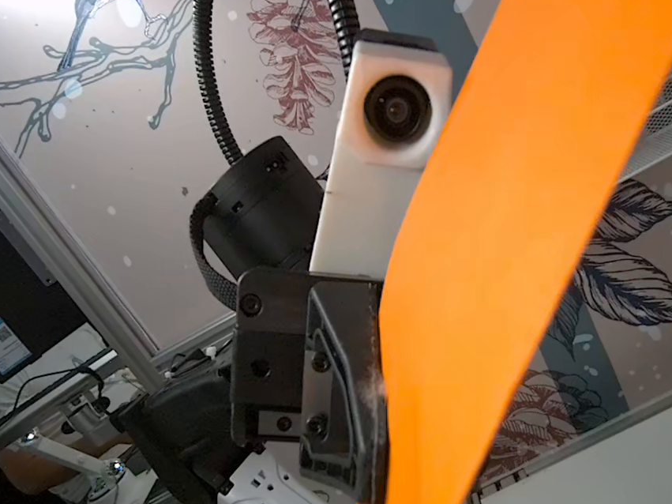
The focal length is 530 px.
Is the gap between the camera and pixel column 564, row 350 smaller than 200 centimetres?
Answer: Yes.
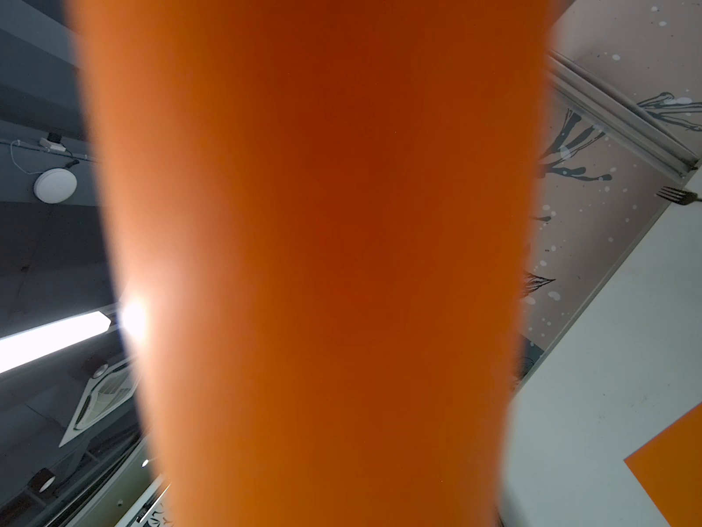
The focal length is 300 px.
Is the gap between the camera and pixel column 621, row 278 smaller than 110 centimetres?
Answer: Yes.
